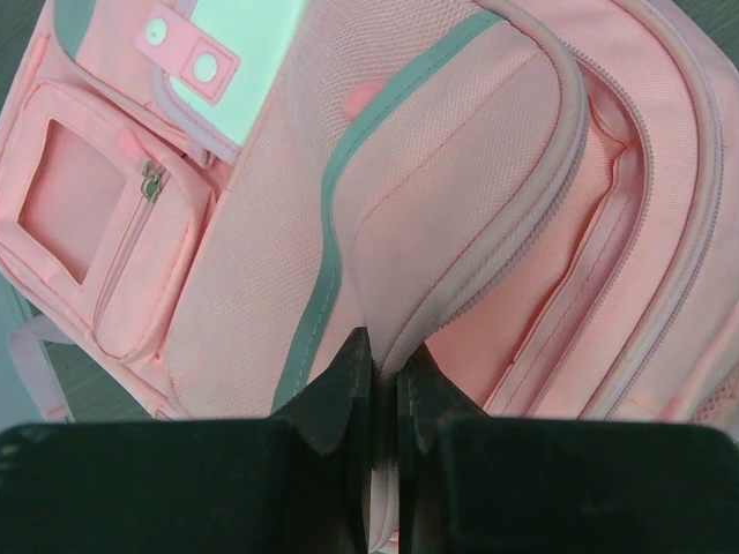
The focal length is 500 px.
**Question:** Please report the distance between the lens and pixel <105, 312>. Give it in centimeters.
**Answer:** 27.6 centimetres

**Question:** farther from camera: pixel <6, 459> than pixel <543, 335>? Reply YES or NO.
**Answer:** NO

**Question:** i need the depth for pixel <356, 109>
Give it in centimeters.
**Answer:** 15.5 centimetres

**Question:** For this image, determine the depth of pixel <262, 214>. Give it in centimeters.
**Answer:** 21.6 centimetres

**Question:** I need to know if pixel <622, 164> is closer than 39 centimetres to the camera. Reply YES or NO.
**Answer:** YES

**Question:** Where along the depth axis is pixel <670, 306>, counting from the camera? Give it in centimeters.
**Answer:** 18.2 centimetres

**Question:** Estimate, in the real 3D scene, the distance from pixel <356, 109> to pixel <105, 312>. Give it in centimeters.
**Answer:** 19.7 centimetres

